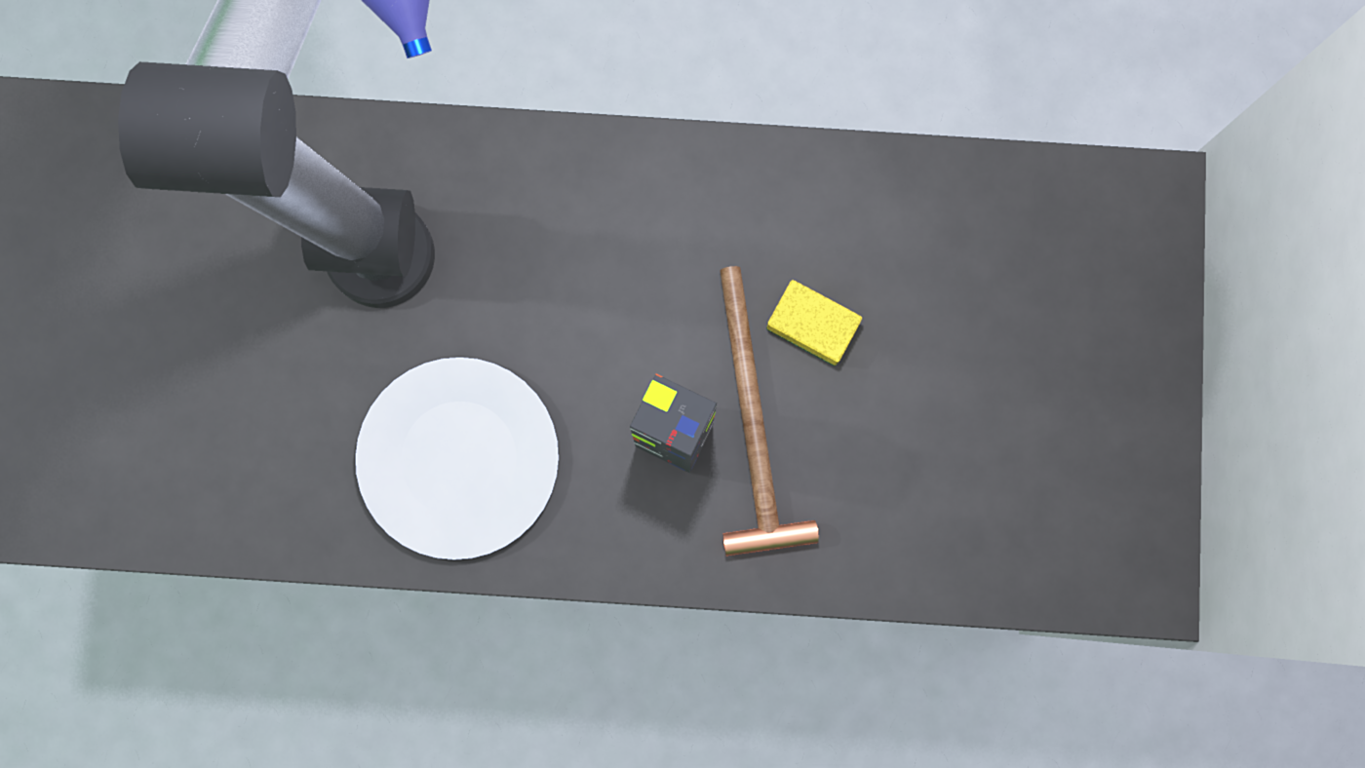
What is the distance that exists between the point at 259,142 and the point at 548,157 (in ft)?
2.426

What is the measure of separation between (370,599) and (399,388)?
1016 mm

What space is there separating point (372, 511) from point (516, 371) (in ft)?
0.775

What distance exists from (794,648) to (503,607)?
1.736 ft

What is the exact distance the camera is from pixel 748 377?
1.771 metres

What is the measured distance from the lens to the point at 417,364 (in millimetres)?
1799

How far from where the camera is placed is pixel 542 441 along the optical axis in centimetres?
177.1

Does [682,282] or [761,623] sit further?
[761,623]

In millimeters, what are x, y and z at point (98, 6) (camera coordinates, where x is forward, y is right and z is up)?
(2855, -1118, 724)

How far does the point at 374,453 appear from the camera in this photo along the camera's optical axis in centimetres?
177.0

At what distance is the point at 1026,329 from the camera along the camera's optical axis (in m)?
1.806

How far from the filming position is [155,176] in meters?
1.141

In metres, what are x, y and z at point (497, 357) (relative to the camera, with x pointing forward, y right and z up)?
(1.800, -0.223, 0.032)

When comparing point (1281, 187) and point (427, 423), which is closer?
point (1281, 187)

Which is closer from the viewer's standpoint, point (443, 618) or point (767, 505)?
point (767, 505)

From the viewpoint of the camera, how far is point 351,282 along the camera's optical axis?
1.778 metres

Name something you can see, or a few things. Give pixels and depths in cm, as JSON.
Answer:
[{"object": "box", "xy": [673, 423], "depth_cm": 157.7}, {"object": "hammer", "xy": [755, 437], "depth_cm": 176.1}]

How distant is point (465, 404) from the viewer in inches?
70.39
